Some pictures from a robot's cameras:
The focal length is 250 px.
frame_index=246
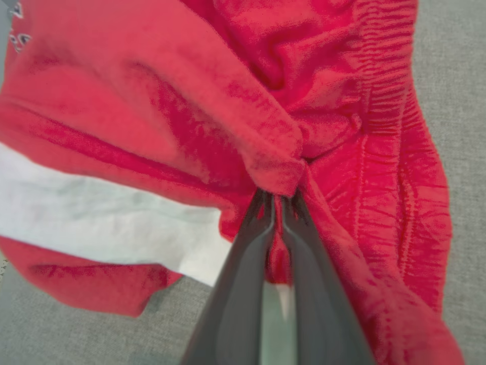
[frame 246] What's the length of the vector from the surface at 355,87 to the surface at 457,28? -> Somewhere around 0.119 meters.
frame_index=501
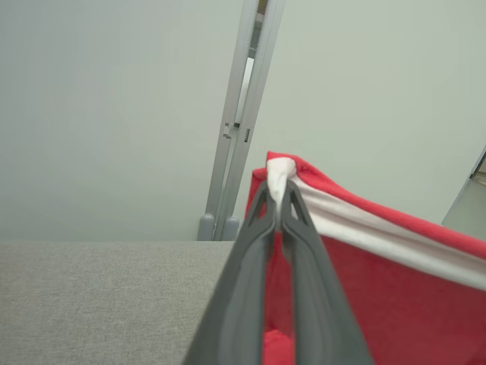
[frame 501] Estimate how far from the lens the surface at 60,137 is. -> Looks like 0.545 meters.
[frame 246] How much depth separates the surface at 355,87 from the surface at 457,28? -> 0.047 meters.
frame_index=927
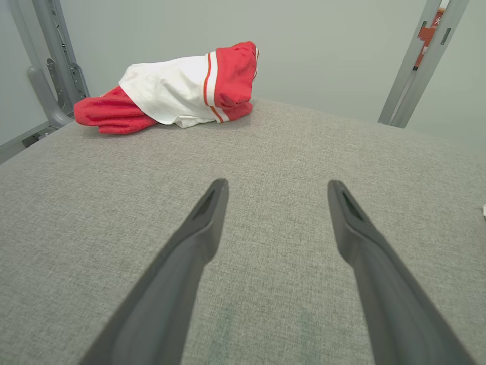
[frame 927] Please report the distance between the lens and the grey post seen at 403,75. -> The grey post seen at 403,75 sits about 0.570 meters away.
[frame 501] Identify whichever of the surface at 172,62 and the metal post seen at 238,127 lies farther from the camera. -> The metal post seen at 238,127 lies farther out.
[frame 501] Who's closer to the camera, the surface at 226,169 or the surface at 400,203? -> Pretty sure it's the surface at 226,169.
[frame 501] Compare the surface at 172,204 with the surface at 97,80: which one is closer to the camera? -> Closer: the surface at 97,80
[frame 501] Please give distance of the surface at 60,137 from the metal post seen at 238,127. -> That's roughly 0.378 meters.
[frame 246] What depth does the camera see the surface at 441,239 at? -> 0.093 meters.
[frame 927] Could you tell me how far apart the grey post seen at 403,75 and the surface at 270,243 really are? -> About 0.625 meters, straight-line.
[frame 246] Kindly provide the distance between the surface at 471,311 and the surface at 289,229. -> The distance is about 0.084 meters.
